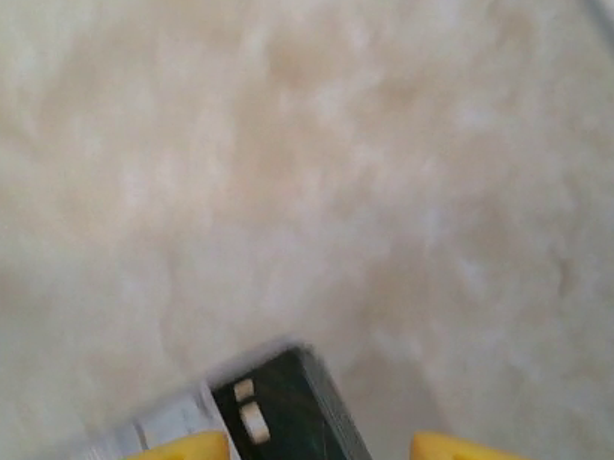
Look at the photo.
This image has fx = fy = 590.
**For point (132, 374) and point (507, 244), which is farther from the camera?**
point (507, 244)

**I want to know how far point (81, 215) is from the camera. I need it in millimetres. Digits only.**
261

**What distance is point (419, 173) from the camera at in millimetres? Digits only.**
308

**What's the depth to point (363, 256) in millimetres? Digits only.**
286

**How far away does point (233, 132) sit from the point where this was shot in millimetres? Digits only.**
291

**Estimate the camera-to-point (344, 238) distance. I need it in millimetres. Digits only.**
286

